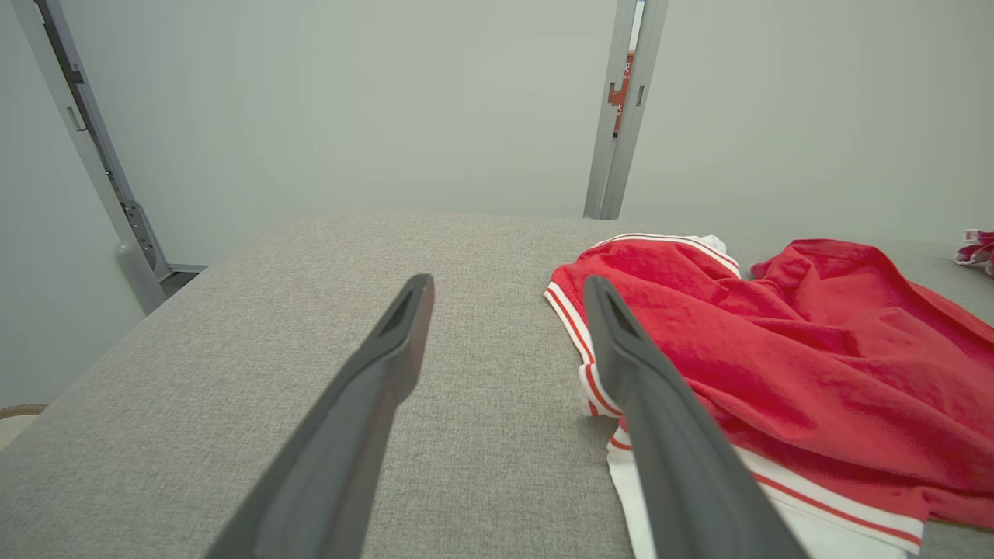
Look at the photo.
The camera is 19.6 cm above the table.
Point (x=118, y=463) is 0.0 cm above the table.
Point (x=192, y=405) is 0.0 cm above the table.
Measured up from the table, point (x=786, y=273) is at 2.7 cm.
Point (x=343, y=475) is 13.5 cm above the table.
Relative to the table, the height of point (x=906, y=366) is 3.7 cm.
